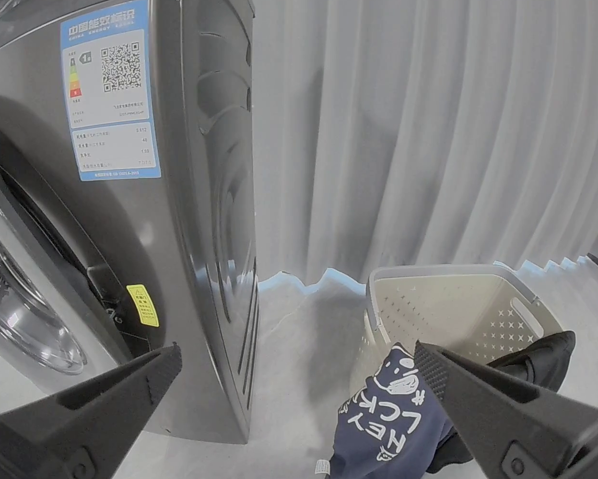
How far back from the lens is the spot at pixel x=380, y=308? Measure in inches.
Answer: 21.1 inches, roughly.
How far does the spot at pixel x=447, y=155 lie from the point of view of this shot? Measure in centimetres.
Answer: Depth: 67.6 centimetres.
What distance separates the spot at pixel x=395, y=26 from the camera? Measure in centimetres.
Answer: 50.3 centimetres.
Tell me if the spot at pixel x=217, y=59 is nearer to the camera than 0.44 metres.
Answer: Yes
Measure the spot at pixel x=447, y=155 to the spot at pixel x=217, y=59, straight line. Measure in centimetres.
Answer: Somewhere around 72.0 centimetres.
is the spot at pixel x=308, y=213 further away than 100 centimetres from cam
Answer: No
